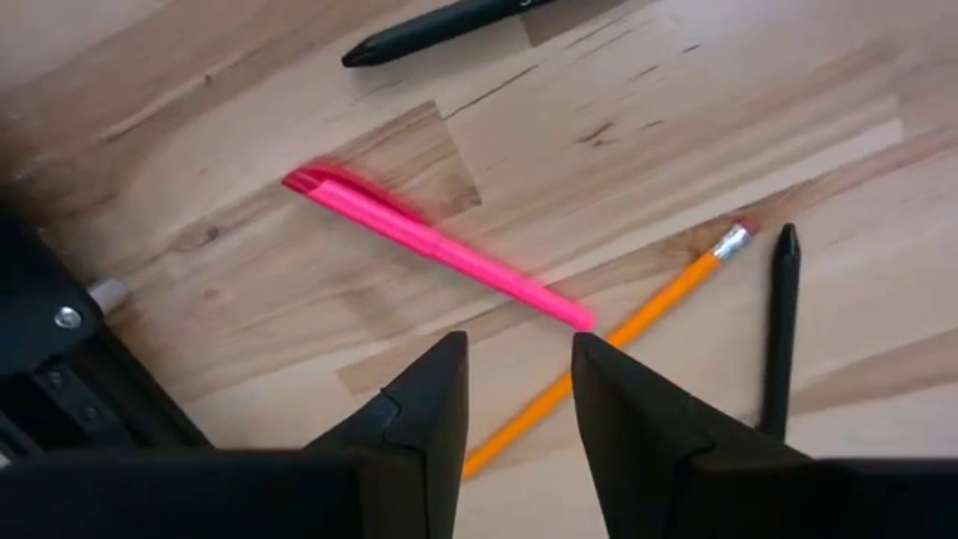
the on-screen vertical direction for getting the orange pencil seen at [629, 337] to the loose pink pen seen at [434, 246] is up
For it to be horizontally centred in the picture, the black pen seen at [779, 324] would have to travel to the left.
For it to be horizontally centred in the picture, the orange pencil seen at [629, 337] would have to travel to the left.
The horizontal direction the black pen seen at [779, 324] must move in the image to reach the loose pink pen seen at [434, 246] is left.
